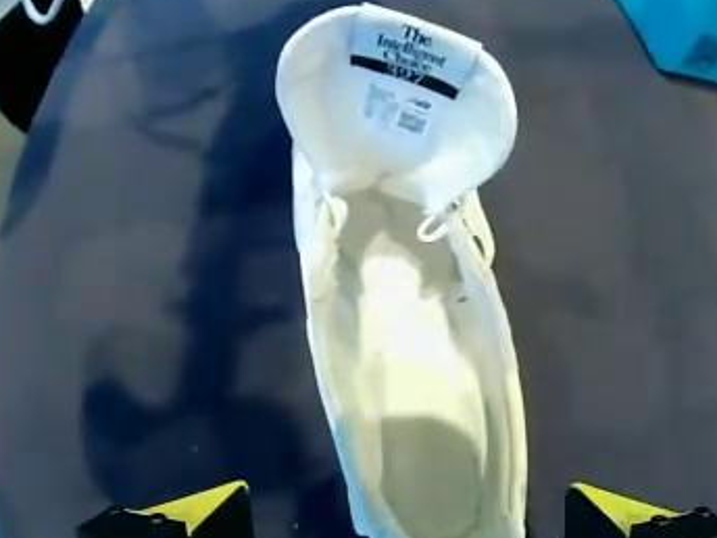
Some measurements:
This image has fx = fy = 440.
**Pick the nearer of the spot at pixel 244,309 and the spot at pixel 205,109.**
the spot at pixel 244,309

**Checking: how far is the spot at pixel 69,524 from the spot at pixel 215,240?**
240 mm

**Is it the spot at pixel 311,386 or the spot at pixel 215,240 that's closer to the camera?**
the spot at pixel 311,386

